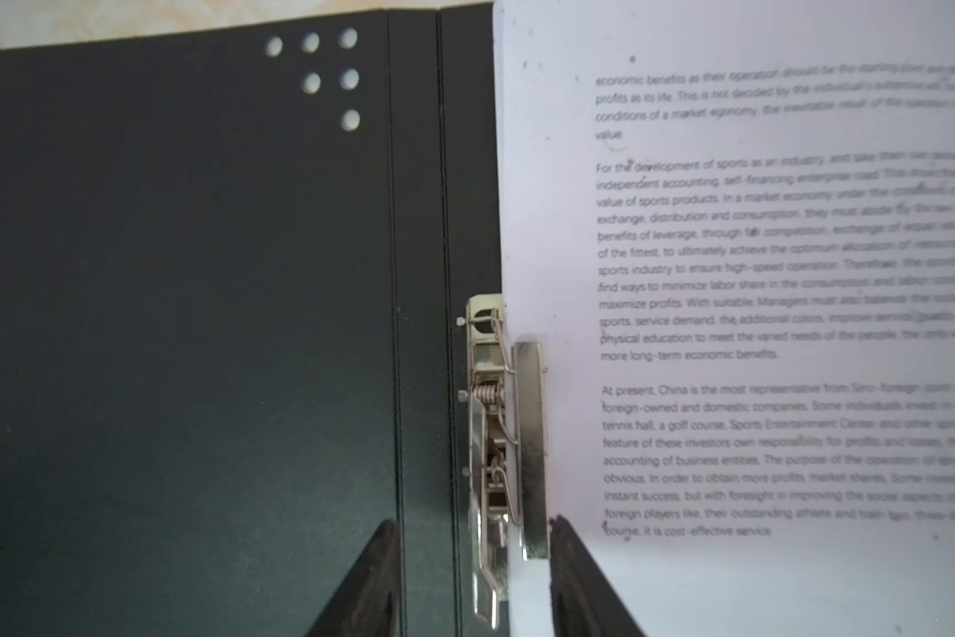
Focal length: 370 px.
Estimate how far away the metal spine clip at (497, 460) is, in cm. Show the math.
Actual size ≈ 2.6 cm
Opposite edges: (469, 462), (543, 459)
Apparent size = √((543 − 469)² + (462 − 459)²) = 74 px
Depth = focal length × actual size / apparent size = 370 × 2.6 / 74 = 13.0 cm
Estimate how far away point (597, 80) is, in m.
0.136
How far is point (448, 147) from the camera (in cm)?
13.7
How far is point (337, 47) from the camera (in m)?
0.142
